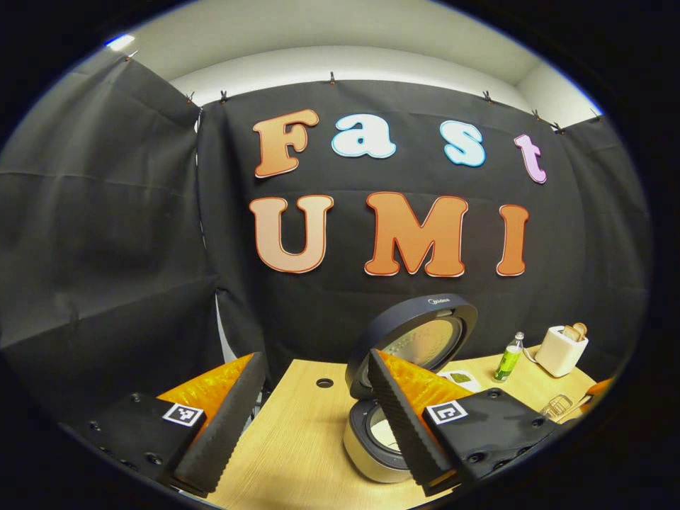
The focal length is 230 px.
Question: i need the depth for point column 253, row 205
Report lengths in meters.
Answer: 0.841 metres.

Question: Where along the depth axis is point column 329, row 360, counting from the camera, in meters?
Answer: 0.885 metres.

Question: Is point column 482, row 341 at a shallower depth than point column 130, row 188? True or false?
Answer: False.

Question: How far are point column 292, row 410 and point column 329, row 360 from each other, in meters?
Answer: 0.408 metres.

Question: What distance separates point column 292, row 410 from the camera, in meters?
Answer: 0.485 metres.

